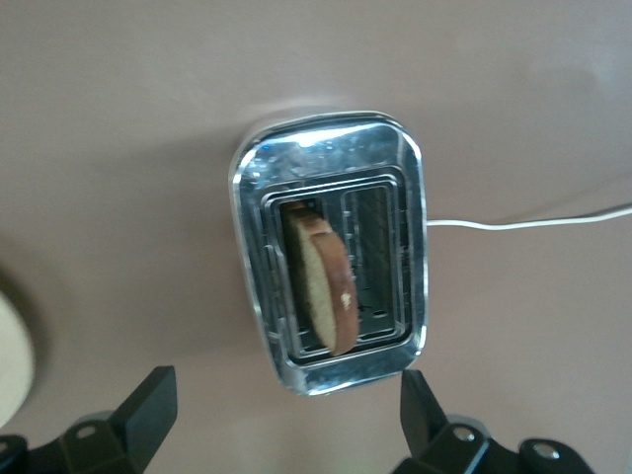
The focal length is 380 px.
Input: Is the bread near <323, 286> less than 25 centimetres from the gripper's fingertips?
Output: Yes.
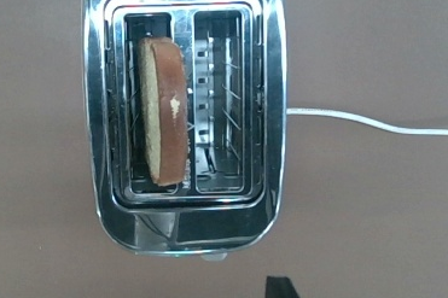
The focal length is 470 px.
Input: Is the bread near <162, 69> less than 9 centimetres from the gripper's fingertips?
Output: No.
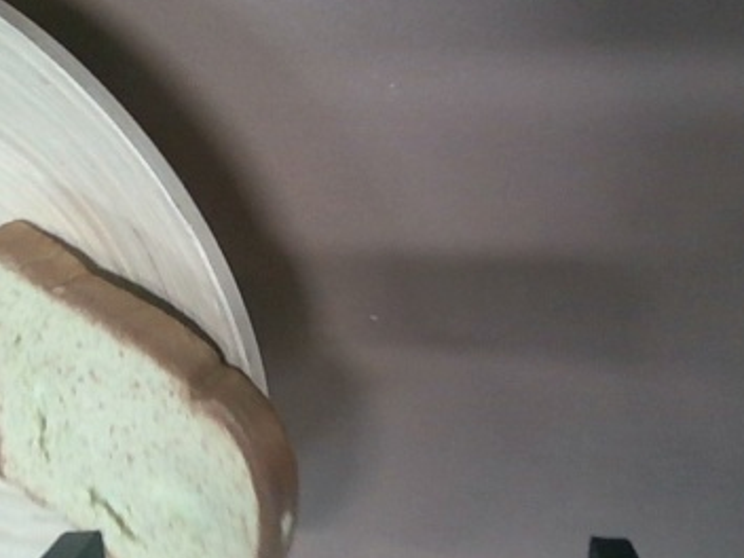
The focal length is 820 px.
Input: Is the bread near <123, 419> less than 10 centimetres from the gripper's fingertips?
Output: No.
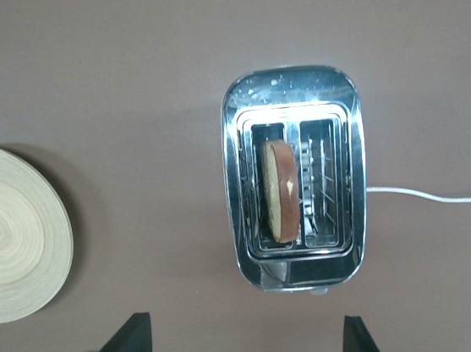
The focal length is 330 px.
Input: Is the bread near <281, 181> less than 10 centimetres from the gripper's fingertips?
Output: No.
